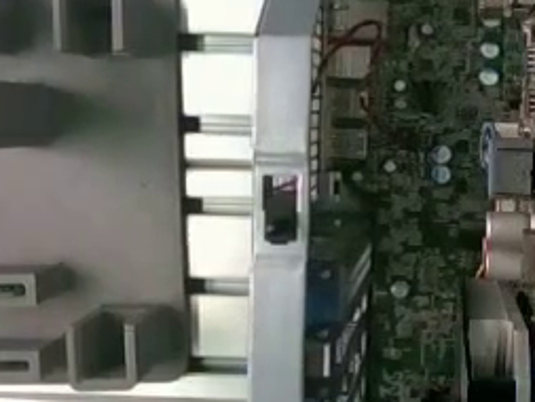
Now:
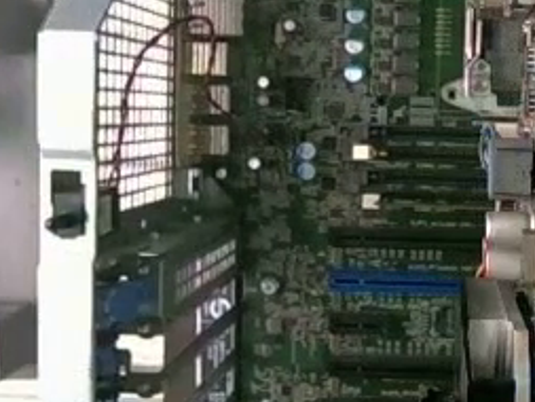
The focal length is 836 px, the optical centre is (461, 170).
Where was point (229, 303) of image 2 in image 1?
[365, 306]
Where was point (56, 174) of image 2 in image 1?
[269, 178]
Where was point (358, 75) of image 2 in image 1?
[493, 78]
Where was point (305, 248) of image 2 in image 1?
[436, 251]
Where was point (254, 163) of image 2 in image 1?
[390, 167]
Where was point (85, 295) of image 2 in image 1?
[298, 299]
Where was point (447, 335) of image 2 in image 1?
out of view
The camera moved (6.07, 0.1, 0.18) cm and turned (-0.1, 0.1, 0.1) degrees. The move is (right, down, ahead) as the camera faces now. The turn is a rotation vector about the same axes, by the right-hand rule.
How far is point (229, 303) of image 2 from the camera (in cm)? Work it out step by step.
In image 1: (365, 306)
Lens distortion: small
Without the rotation = (365, 306) rotated by (0.1, -0.1, -0.1) degrees = (364, 305)
Disparity in x = 364 − 229 = 135 px
Pixels from centre = 364 − 461 = -97 px
Depth = (focal length × move right − pixels from centre × move ahead) / disparity = (836 × 6.07 − (-97) × 0.18) / 135 = (5074.52 − (-17.46)) / 135 = 5091.98 / 135 = 37.7 cm
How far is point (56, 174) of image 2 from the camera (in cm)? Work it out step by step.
In image 1: (269, 178)
Lens distortion: small
Without the rotation = (269, 178) rotated by (0.1, -0.1, -0.1) degrees = (267, 177)
Disparity in x = 267 − 56 = 211 px
Pixels from centre = 267 − 461 = -194 px
Depth = (focal length × move right − pixels from centre × move ahead) / disparity = (836 × 6.07 − (-194) × 0.18) / 211 = (5074.52 − (-34.92)) / 211 = 5109.44 / 211 = 24.2 cm
